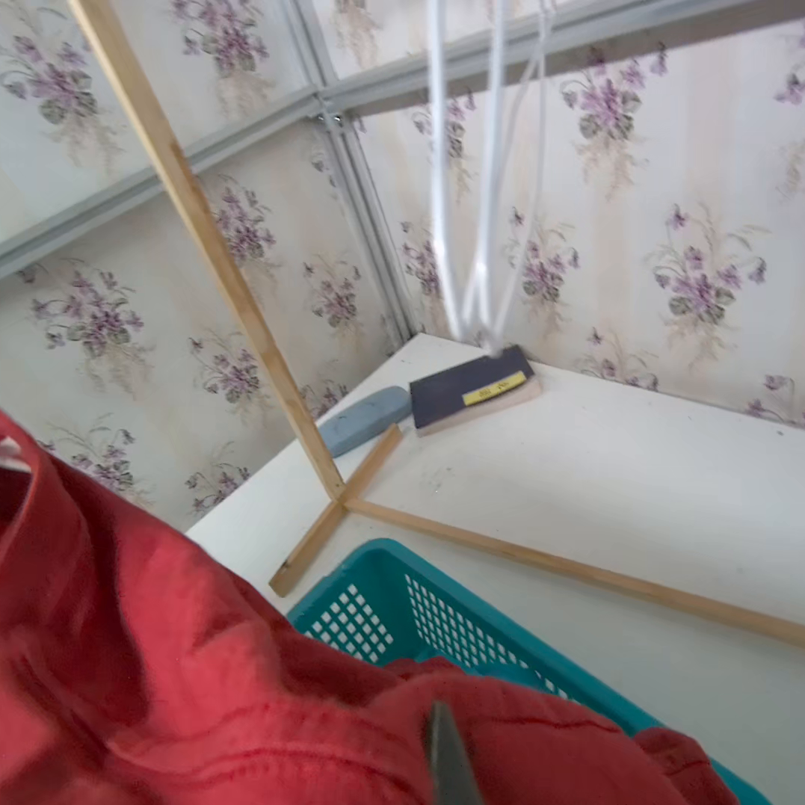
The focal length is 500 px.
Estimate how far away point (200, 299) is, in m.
0.743
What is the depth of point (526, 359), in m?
0.806
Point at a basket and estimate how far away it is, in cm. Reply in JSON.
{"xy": [385, 608], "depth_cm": 47.4}
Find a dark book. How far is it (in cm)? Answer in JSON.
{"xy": [469, 390], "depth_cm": 74.4}
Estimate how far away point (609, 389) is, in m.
0.670
